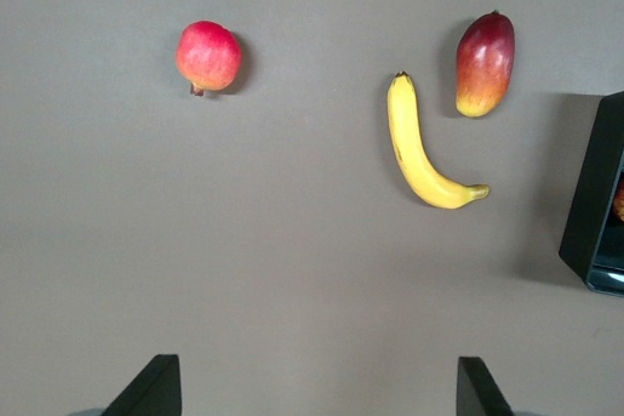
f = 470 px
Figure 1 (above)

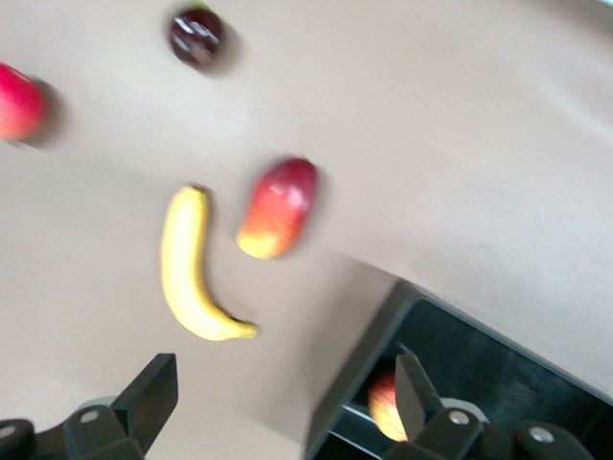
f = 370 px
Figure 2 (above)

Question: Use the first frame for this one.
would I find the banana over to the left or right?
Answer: right

